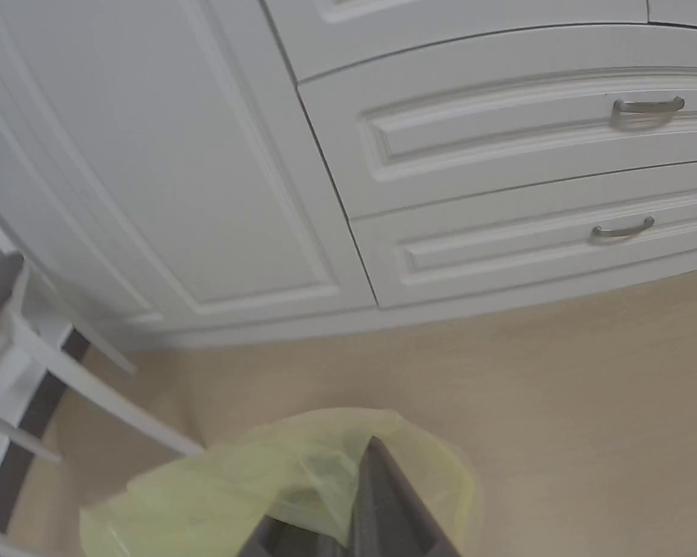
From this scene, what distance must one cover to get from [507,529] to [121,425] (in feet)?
2.602

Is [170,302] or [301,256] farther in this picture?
[170,302]

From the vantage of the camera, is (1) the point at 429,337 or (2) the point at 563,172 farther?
(1) the point at 429,337

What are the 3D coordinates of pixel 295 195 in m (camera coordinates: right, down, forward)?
(-0.067, -0.106, 0.388)

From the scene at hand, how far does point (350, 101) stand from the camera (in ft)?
0.982

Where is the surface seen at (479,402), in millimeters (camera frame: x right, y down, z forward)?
(201, 189, 441)

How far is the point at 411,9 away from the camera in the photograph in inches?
9.13

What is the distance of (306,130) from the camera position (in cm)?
32.6

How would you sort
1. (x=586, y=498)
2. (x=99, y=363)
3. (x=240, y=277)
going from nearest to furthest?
1. (x=586, y=498)
2. (x=240, y=277)
3. (x=99, y=363)

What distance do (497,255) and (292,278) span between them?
31.9cm

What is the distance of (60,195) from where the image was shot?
39.1 cm

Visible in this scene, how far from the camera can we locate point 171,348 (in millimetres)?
721

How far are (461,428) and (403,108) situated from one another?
1.408 feet

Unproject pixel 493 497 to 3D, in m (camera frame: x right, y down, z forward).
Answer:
(0.193, 0.288, 0.339)

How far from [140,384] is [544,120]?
94.6 cm

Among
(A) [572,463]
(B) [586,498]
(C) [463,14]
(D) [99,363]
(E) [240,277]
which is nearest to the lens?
(C) [463,14]

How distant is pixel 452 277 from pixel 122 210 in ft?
1.728

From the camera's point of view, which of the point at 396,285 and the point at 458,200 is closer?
the point at 458,200

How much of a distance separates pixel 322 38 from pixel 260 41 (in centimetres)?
6.2

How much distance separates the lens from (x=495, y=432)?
400 mm

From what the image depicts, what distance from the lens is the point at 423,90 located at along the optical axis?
0.933ft

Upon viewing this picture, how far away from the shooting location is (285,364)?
604mm

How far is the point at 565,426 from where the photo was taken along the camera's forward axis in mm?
368
